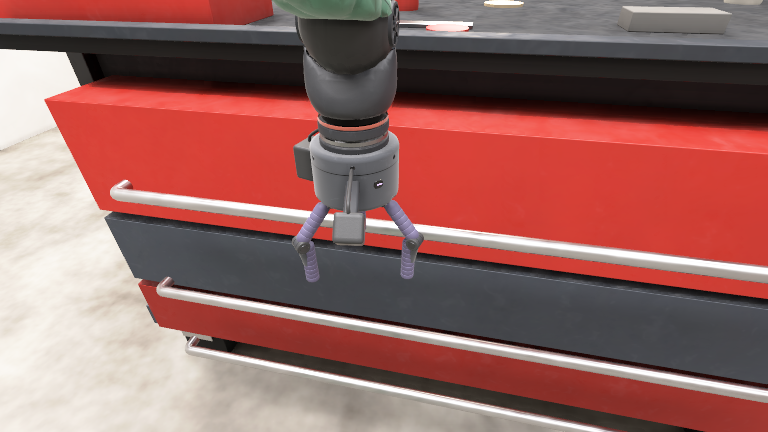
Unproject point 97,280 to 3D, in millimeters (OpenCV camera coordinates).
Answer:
(-1113, 250, 1524)

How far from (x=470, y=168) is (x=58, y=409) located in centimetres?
131.1

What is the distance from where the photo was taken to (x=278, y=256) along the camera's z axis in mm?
802

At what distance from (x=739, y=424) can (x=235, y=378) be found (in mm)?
1220

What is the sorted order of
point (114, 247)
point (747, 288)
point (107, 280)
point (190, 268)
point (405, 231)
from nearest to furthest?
point (405, 231), point (747, 288), point (190, 268), point (107, 280), point (114, 247)

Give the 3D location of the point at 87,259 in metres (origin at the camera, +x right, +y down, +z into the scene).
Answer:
(-1.229, 0.180, 1.627)

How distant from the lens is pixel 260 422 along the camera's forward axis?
106.4 centimetres

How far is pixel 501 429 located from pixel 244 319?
28.71 inches

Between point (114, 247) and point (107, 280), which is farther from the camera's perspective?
point (114, 247)

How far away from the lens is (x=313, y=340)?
94.0 cm

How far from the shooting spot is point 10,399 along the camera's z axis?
1126 millimetres

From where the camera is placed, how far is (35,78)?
2660mm

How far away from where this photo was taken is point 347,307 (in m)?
0.845

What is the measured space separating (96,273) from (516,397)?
160.6 centimetres

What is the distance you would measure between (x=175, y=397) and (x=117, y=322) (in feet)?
1.383

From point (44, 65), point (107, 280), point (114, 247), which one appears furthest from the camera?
point (44, 65)

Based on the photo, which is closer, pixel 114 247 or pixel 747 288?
pixel 747 288

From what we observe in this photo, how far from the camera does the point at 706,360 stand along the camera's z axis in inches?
27.96

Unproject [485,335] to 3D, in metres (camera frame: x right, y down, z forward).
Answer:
(0.207, 0.244, 0.800)

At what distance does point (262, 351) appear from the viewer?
4.102 ft

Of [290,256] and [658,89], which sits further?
[290,256]

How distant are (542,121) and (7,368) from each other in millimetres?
1647

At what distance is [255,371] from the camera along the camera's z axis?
46.92 inches
